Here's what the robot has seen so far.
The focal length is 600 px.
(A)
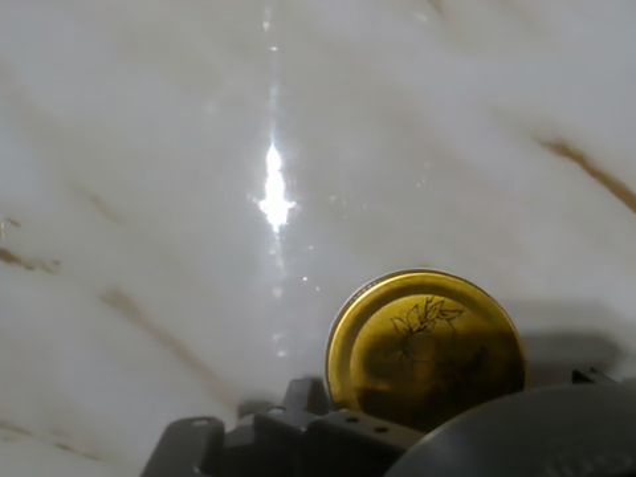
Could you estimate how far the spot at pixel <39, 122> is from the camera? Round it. 0.23 meters.
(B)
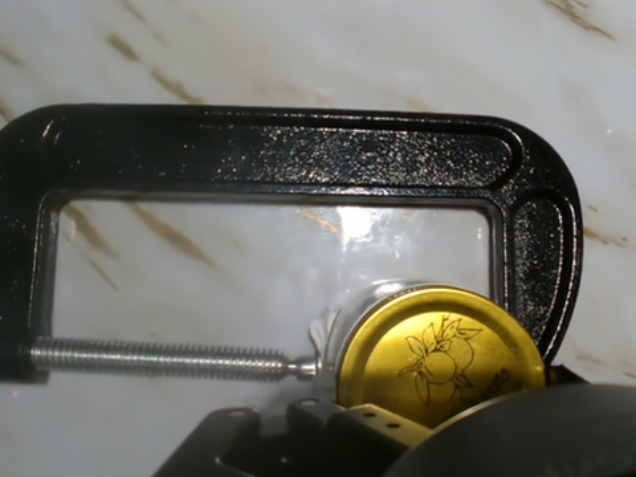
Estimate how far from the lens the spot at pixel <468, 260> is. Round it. 0.30 meters.
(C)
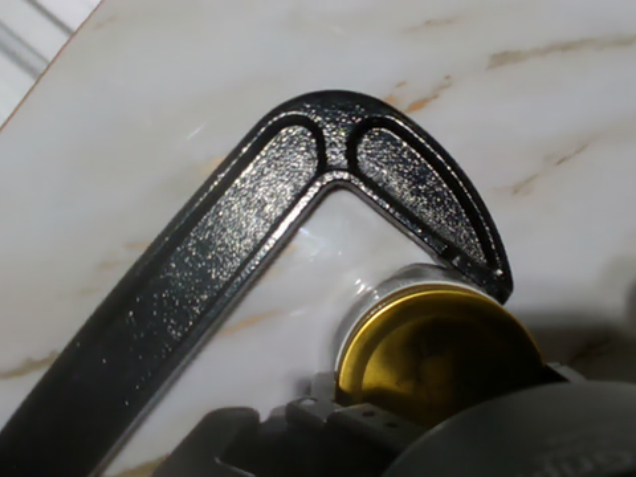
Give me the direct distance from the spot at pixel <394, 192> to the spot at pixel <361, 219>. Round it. 0.02 meters.
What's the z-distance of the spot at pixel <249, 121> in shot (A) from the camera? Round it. 0.23 meters.
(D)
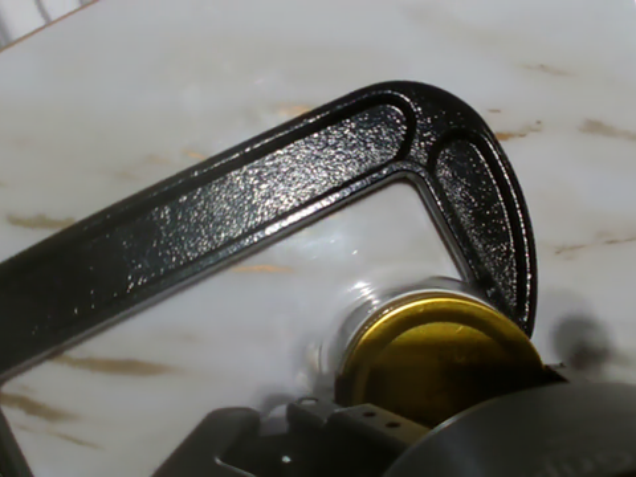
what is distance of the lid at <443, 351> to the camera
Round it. 0.20 meters.
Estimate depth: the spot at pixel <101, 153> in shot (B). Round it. 0.30 meters.
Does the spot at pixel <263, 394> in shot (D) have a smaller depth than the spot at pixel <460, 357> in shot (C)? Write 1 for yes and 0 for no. 0
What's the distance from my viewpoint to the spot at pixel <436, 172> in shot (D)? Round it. 0.28 meters.
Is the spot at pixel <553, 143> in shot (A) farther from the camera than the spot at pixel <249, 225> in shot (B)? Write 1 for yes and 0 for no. 0
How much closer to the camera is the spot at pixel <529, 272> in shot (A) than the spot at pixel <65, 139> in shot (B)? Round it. 0.07 meters.
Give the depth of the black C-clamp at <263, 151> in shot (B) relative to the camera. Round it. 0.30 meters.
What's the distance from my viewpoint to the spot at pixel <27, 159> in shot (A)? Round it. 0.23 meters.
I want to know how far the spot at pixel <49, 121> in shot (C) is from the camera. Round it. 0.30 meters.
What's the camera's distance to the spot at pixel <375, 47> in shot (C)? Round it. 0.29 meters.
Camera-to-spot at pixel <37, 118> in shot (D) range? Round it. 0.29 meters.
